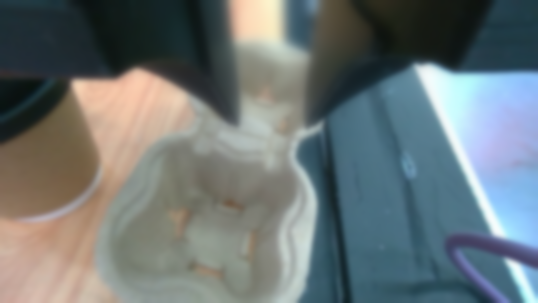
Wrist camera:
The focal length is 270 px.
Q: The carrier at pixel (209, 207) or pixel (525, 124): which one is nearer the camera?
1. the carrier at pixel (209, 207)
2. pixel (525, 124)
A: 1
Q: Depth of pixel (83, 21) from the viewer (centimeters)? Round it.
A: 3 centimetres
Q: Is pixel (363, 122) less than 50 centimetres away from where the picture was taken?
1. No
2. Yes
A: 2
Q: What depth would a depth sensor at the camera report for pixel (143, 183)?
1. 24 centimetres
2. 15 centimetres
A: 2
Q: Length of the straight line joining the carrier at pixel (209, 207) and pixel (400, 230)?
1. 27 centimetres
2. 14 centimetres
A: 2
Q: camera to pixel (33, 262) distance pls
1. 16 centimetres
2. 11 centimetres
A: 1
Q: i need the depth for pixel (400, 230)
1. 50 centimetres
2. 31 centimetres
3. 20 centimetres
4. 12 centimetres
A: 3
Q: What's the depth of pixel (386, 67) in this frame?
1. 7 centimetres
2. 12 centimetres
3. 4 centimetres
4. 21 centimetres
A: 1
